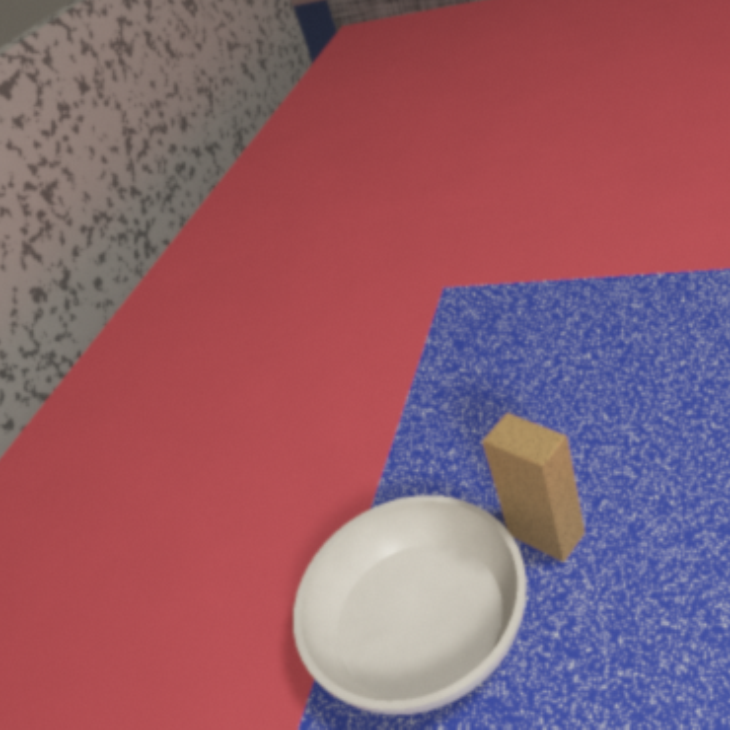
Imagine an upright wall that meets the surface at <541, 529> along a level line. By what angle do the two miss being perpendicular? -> 90 degrees
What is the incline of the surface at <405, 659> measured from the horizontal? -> 0 degrees
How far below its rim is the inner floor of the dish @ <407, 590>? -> 2.4 centimetres
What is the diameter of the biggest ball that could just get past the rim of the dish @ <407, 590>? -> 11.2 centimetres
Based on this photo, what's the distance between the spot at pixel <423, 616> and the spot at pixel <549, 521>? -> 8.3 centimetres
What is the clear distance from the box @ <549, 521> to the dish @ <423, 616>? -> 0.7 centimetres
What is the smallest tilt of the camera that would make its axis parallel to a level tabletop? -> 38 degrees
